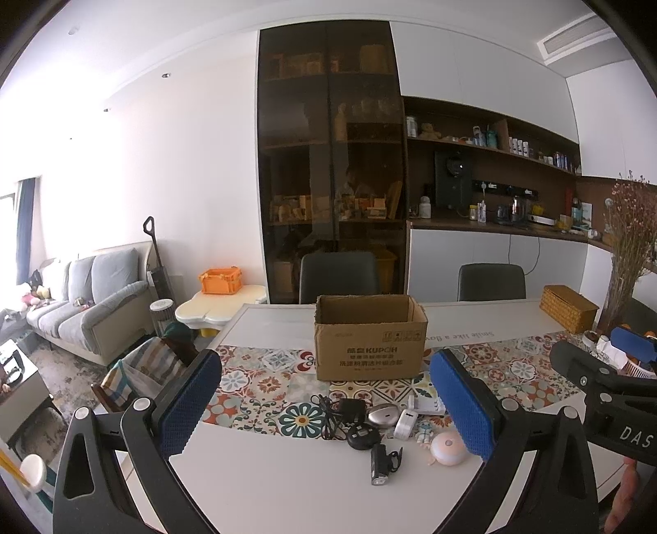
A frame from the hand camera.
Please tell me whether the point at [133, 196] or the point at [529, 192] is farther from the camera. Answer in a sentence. Ranking the point at [133, 196] and the point at [529, 192] by depth, the farther comes out as the point at [133, 196].
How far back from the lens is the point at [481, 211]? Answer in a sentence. From the viewpoint of this photo, the point at [481, 211] is 4.6 ft away.
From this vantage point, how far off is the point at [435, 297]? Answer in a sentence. From the lens, the point at [435, 297] is about 4.4 ft away.
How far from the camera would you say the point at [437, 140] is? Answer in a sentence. The range from the camera to the point at [437, 140] is 4.1 ft.
